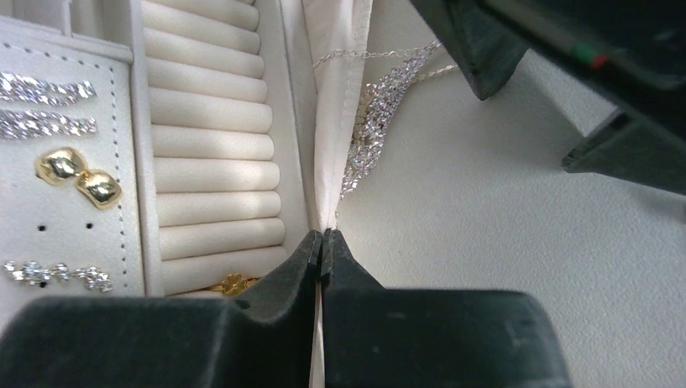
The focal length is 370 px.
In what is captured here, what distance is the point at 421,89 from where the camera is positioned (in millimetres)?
164

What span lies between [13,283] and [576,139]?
187 millimetres

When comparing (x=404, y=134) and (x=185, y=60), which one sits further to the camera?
(x=404, y=134)

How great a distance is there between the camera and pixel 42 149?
106 millimetres

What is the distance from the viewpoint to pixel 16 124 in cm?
10.2

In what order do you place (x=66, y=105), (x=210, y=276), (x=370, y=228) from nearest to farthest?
(x=66, y=105)
(x=210, y=276)
(x=370, y=228)

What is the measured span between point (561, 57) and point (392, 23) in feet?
0.380

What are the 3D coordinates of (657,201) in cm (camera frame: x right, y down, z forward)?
(10.6, 0.2, 12.2)

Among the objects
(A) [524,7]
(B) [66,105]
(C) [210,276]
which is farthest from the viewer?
(C) [210,276]

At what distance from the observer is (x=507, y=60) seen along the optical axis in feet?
0.413

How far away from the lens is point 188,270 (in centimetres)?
13.4

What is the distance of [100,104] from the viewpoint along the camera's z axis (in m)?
0.120

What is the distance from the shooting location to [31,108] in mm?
106

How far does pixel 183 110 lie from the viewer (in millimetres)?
143

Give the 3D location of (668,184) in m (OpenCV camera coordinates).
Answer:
(0.071, -0.002, 0.079)

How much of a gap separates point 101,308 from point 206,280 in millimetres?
113

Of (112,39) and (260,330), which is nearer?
(260,330)

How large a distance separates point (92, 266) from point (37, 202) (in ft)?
0.078

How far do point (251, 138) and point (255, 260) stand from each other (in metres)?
0.055

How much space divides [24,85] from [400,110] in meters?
0.137

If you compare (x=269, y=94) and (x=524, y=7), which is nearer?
(x=524, y=7)

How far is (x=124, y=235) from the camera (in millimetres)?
118

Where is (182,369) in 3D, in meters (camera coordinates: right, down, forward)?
(-0.013, 0.015, 0.030)
